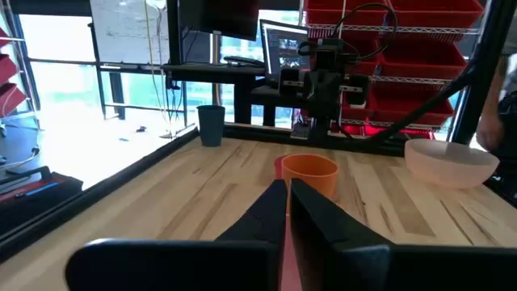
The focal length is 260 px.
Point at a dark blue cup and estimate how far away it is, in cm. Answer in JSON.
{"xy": [211, 112], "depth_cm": 68.1}
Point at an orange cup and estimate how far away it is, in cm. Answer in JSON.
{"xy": [311, 168], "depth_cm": 46.8}
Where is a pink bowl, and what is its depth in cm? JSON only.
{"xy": [451, 165], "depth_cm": 52.3}
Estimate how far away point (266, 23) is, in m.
1.233
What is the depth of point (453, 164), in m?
0.519
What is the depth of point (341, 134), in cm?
83.4
